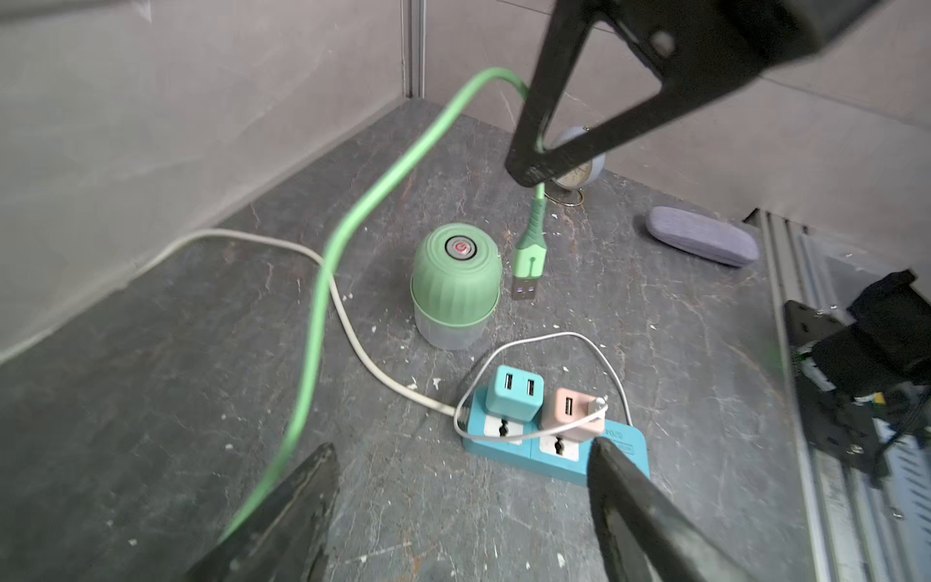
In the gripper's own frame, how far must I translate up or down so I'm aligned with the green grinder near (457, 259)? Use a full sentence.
The up/down offset of the green grinder near (457, 259) from the tool axis, in the gripper frame, is 2.7 centimetres down.
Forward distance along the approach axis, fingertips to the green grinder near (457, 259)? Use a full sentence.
Along the tool axis, the green grinder near (457, 259) sits beyond the tool tip by 19.8 centimetres.
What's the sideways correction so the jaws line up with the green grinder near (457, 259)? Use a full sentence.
The left/right gap between the gripper fingers and the green grinder near (457, 259) measures 0.6 centimetres left.
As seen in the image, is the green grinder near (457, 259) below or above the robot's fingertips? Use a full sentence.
In the image, the green grinder near (457, 259) is above the robot's fingertips.
